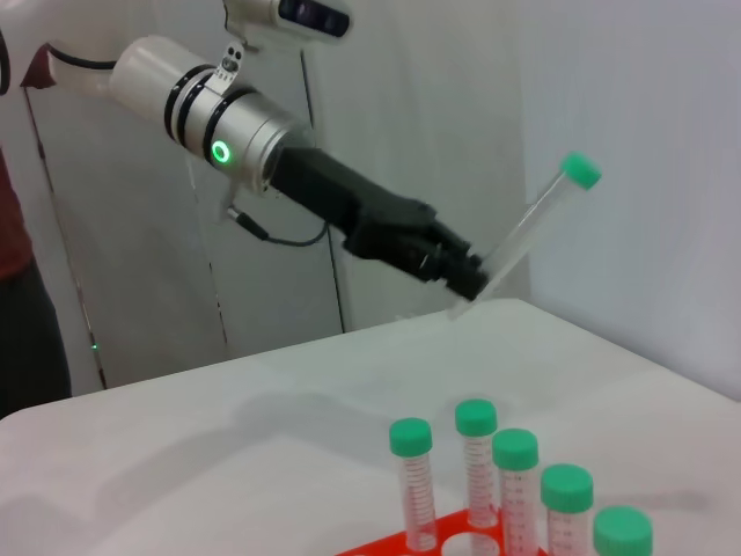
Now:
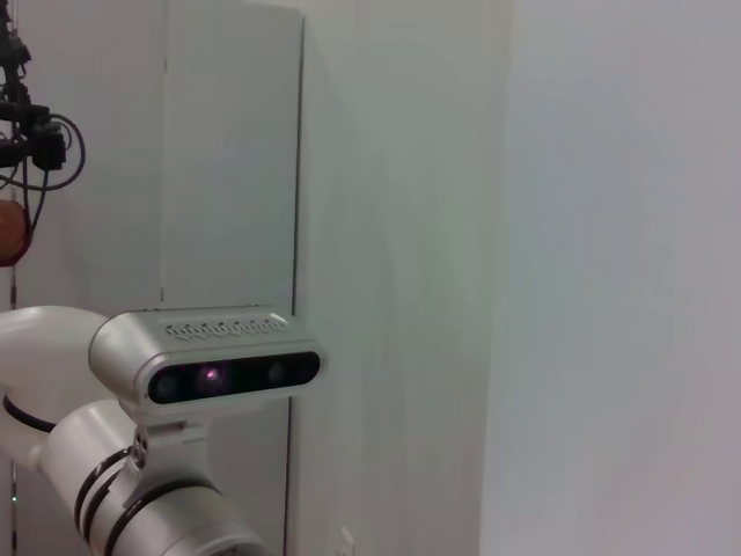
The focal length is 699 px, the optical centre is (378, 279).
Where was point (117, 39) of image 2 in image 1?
out of view
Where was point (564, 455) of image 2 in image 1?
[602, 161]
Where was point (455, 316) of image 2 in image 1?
[478, 84]
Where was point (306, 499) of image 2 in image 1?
[358, 300]
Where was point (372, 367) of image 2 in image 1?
[401, 160]
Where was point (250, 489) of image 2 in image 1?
[305, 301]
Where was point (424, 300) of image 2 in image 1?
[444, 77]
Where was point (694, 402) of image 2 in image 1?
[723, 66]
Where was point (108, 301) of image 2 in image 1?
[132, 143]
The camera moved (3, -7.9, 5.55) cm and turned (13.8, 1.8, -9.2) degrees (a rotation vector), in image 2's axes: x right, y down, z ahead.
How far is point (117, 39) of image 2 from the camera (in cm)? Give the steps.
Match in image 1: out of view, so can't triangulate
Depth ≈ 199.1 cm
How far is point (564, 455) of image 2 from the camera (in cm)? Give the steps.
Match in image 1: (602, 161)
Lens distortion: small
With the camera's turn undone = (602, 161) rotated by (-13.8, -1.8, 9.2) degrees = (579, 365)
Disparity in y = 365 - 455 = -90 px
Pixels from centre = 365 - 279 = 86 px
Depth = (focal length · move down - pixels from centre · move ahead) / disparity = (699 · (-7.9) - 86 · 5.55) / (-90) = (-5522.1 - 477.3) / (-90) = -5999.4 / (-90) = 66.7 cm
